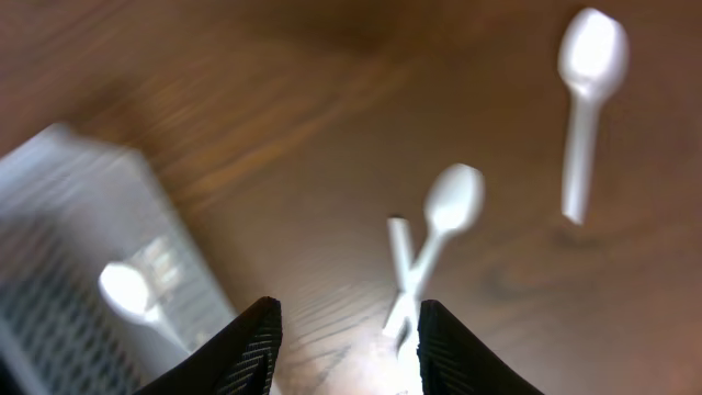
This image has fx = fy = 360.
From the lens, the surface at (115, 377) is about 0.303 meters away.
The distance between the lens and the surface at (189, 314) is 0.335 meters.
A string stretched from the surface at (620, 270) to the surface at (308, 77) would measure 0.322 meters.
distance from the surface at (457, 100) to the surface at (88, 25) is roughly 0.347 meters
